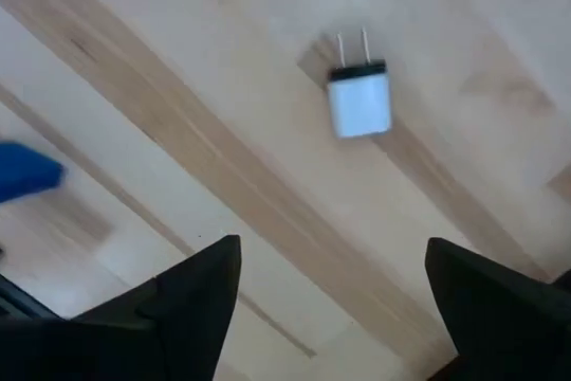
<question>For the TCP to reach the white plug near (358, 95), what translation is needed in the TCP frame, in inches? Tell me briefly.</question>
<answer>Should be 0.7 inches right, 1.6 inches up and 3.1 inches forward.</answer>
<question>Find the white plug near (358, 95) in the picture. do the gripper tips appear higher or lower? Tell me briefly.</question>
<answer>In the picture, the gripper tips appear lower than the white plug near (358, 95).</answer>
